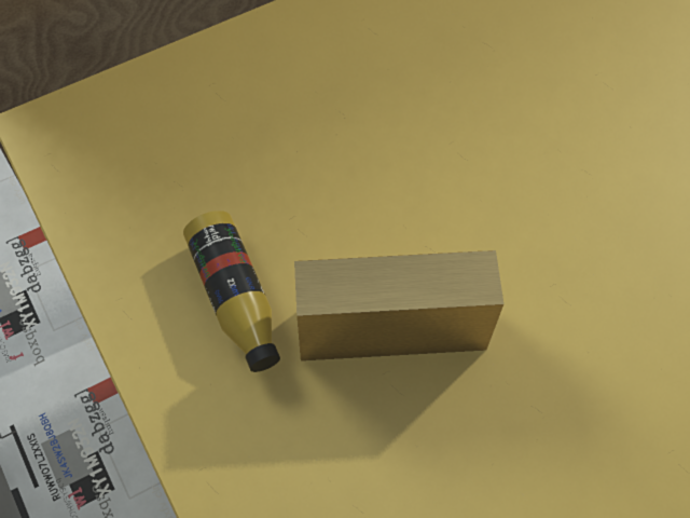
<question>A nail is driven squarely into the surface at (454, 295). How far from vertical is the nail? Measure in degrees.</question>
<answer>0 degrees.</answer>
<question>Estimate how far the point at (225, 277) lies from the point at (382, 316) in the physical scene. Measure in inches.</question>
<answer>6.3 inches.</answer>
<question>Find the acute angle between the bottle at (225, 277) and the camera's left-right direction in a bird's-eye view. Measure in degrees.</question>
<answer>67 degrees.</answer>
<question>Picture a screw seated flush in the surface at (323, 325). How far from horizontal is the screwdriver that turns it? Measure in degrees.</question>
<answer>0 degrees.</answer>
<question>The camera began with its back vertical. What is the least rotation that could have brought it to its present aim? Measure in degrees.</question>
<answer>63 degrees.</answer>
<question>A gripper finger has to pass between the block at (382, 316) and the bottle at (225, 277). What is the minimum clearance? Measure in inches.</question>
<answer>0.7 inches.</answer>
